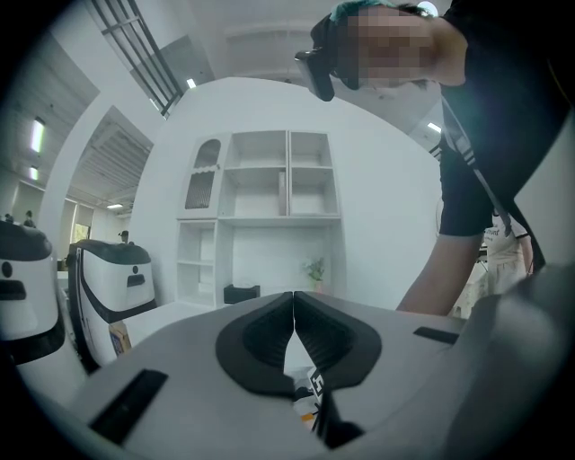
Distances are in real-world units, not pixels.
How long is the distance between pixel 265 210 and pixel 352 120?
4.615 ft

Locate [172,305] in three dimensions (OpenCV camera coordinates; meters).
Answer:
(-0.656, 0.439, 0.564)

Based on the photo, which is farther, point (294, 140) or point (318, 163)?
point (318, 163)

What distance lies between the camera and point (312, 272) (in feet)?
2.660

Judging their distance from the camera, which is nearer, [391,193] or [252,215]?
[252,215]

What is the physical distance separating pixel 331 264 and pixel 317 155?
2.899 feet

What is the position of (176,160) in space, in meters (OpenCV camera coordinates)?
(-1.132, -0.690, 1.060)

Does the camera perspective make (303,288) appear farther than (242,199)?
No

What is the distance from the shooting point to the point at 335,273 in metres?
0.791

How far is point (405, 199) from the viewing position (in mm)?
1043

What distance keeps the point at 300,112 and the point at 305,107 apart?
0.134 m

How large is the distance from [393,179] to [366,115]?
924 millimetres

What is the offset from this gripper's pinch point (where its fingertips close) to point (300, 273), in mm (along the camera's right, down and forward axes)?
(74, 253, 779)

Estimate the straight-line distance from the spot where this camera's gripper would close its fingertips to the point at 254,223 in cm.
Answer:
75.5

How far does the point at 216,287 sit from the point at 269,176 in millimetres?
752

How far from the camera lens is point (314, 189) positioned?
1.014 metres

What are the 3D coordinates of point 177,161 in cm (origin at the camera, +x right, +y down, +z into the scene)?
(-111.4, -67.5, 105.8)

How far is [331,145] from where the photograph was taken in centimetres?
82.3

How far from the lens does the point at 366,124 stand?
3.934ft

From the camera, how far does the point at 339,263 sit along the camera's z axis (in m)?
0.747

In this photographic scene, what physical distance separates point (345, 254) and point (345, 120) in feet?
4.751

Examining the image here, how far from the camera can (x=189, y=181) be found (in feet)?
2.441

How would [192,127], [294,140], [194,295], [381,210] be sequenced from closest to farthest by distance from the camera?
[194,295]
[294,140]
[381,210]
[192,127]

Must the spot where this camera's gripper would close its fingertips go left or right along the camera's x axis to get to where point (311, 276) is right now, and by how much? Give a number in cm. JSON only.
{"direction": "right", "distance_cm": 13.5}

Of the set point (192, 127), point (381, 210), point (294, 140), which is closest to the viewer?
point (294, 140)

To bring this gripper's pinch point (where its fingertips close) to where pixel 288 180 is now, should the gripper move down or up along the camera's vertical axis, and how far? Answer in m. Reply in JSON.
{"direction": "up", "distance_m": 0.332}

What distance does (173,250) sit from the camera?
0.905m
